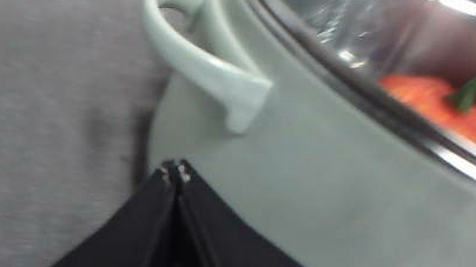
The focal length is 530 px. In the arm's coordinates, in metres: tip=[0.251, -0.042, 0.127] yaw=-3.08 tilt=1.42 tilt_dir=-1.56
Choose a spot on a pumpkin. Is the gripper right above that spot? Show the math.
Pumpkin: at (448, 111)
Where the gripper would land: below the picture
Gap right in the picture ≈ 0.165 m
Gap up in the picture ≈ 0.140 m
Picture right, in the arm's axes = (cos(yaw), sin(yaw)) = (cos(-3.08), sin(-3.08)) = (-0.998, -0.062)
Picture up, in the arm's axes = (-sin(yaw), cos(yaw)) = (0.062, -0.998)
Move = gap right × picture right + gap up × picture up = 0.165 × (-0.998, -0.062) + 0.140 × (0.062, -0.998) = (-0.156, -0.150) m
New position = tip + move = (0.251, -0.042) + (-0.156, -0.150) = (0.095, -0.192) m
Distance to move = √((-0.156)² + (-0.150)²) = 0.216 m
Lined up (within 0.02 m)? 0.216 ≥ 0.02, so no
